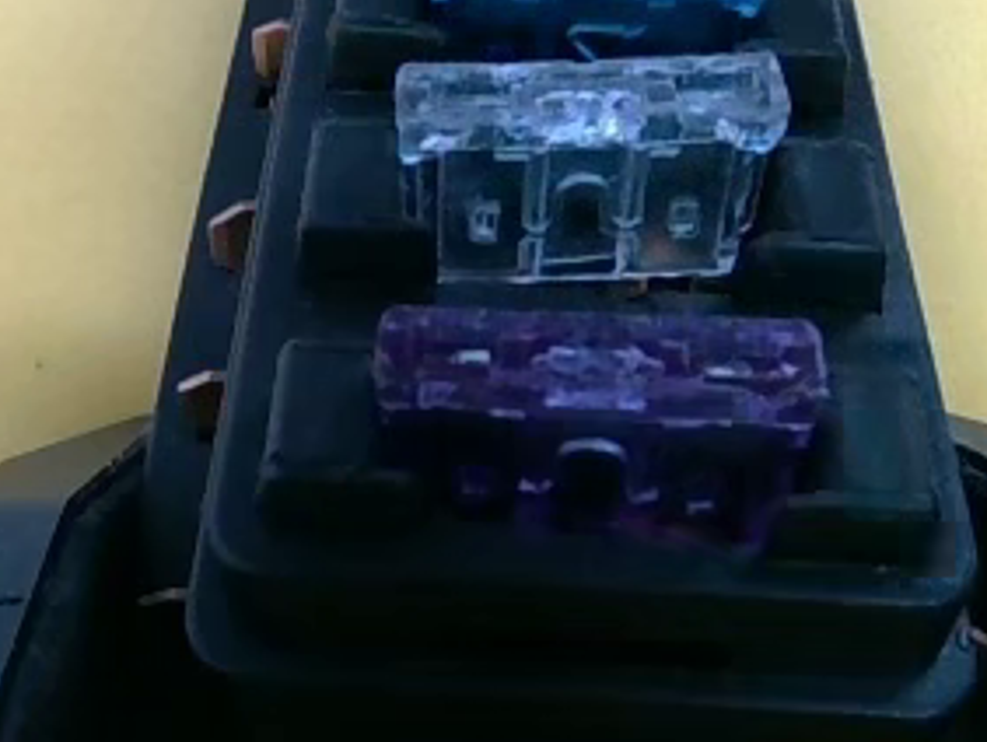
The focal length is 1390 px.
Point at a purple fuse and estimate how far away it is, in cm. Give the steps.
Location: (656, 425)
Endpoints: (380, 416), (813, 434)
Size in the image = √((813 − 380)² + (434 − 416)²) = 433 px
Real size ≈ 2.0 cm
Depth = focal length × real size / size in the image = 1390 × 2.0 / 433 = 6.4 cm
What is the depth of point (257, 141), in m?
0.10
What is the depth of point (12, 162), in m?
0.12
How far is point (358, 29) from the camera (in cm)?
8.6
